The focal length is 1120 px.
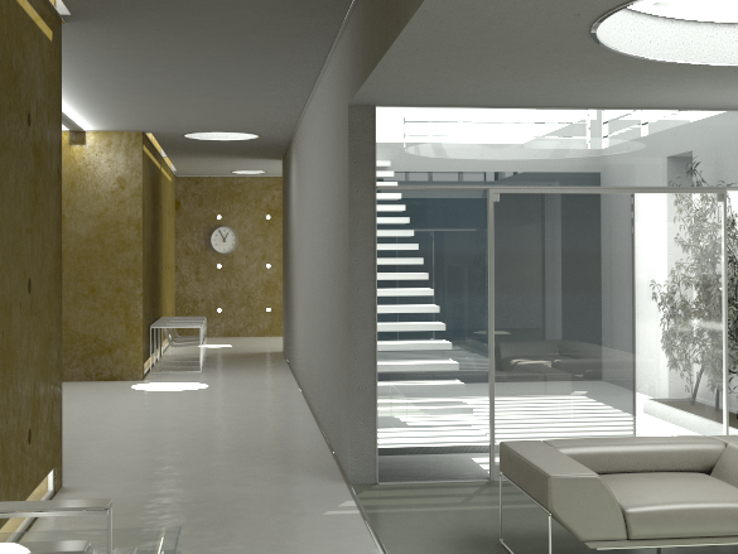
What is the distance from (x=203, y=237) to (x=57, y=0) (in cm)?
1517

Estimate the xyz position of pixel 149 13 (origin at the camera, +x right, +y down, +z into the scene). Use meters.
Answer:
(-1.51, -1.82, 7.67)

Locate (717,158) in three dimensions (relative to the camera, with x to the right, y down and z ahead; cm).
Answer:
(259, -88, 828)

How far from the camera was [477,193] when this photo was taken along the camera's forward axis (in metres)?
8.06

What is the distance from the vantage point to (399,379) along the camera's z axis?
316 inches

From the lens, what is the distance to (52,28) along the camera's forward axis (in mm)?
7531

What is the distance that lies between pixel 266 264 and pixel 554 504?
17919 mm

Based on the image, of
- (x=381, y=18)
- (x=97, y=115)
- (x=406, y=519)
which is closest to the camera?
(x=381, y=18)

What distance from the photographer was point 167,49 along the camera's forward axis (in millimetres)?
9022

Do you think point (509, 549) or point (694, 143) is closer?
point (509, 549)

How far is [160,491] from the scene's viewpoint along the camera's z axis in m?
7.79

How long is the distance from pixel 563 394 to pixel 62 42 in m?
4.68

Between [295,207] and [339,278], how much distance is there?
21.0 feet

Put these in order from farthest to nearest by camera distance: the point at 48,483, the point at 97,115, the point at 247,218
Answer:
the point at 247,218, the point at 97,115, the point at 48,483

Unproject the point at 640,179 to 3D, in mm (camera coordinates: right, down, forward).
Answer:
(1997, -716, 8207)

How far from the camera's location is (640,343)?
8187 mm

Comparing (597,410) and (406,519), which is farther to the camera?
(597,410)

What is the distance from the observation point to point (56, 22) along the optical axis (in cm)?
769

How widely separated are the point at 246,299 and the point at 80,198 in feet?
27.6

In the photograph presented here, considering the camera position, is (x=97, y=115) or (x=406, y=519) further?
(x=97, y=115)

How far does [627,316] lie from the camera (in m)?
8.17

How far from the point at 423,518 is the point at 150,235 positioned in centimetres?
1016

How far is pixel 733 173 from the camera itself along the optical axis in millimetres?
8291
